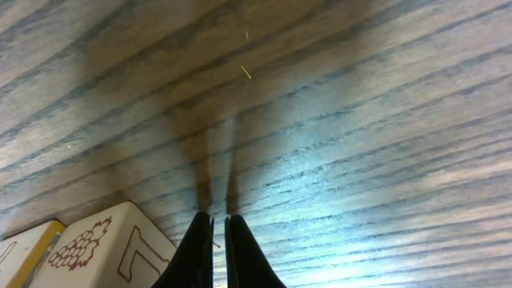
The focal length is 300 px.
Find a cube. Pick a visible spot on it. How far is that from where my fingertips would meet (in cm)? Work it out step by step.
Where the fingertips would meet: at (226, 229), depth ≈ 9.5 cm
Cube: at (112, 253), depth ≈ 8.3 cm
Ahead = object depth - fingertip depth = 8.3 - 9.5 = -1.2 cm
Right of the fingertips ≈ -3.1 cm
Down from the fingertips ≈ 0.3 cm
Straight-line distance = √(ahead² + right² + down²) = √((-1.2)² + (-3.1)² + 0.3²) = 3.3 cm
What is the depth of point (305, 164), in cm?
8.7
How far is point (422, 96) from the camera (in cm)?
7.4
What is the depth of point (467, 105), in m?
0.075
